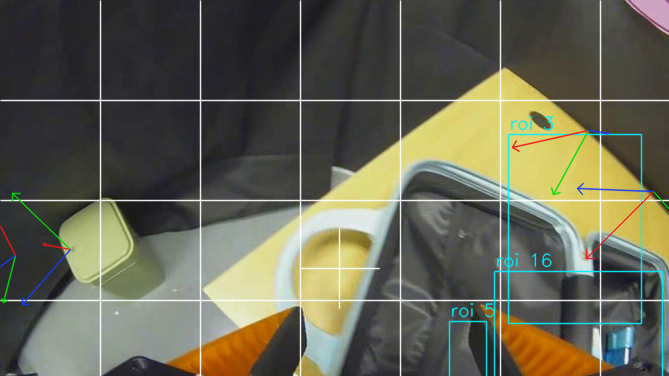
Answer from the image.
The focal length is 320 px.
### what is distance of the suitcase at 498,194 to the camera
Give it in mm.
295

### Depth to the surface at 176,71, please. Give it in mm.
516

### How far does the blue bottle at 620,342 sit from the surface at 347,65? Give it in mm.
869

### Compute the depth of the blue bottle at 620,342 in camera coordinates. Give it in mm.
238

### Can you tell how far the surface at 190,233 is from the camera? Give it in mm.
1010

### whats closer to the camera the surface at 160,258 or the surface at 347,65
surface at 347,65

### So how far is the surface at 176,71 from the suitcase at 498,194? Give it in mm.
583

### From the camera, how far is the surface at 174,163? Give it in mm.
714

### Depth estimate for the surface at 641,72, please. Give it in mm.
366

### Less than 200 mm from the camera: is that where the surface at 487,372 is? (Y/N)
Y

